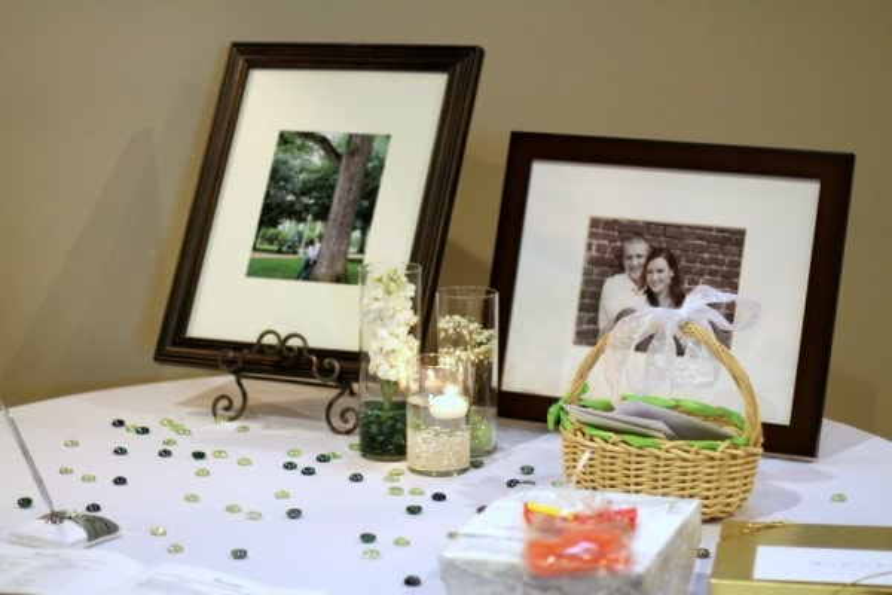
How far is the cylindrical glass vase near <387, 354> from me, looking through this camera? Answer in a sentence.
The depth of the cylindrical glass vase near <387, 354> is 2.37 m.
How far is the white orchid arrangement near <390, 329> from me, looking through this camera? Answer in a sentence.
The depth of the white orchid arrangement near <390, 329> is 2.38 m.
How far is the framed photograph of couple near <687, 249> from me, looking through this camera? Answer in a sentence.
The depth of the framed photograph of couple near <687, 249> is 2.47 m.
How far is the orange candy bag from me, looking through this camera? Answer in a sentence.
The depth of the orange candy bag is 1.83 m.
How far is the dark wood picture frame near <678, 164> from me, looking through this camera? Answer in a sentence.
The depth of the dark wood picture frame near <678, 164> is 2.49 m.
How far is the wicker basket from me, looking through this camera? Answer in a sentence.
The depth of the wicker basket is 2.15 m.
